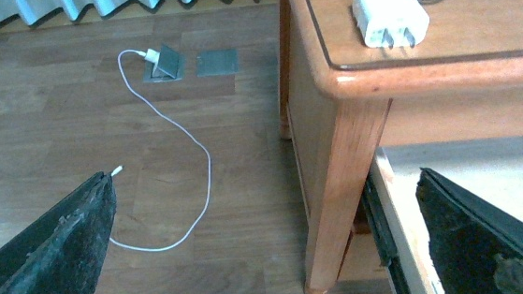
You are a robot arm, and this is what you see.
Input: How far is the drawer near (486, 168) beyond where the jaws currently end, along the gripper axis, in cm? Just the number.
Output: 24.2
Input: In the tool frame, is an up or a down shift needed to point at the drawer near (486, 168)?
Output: down
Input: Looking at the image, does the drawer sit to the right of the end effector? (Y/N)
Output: Y
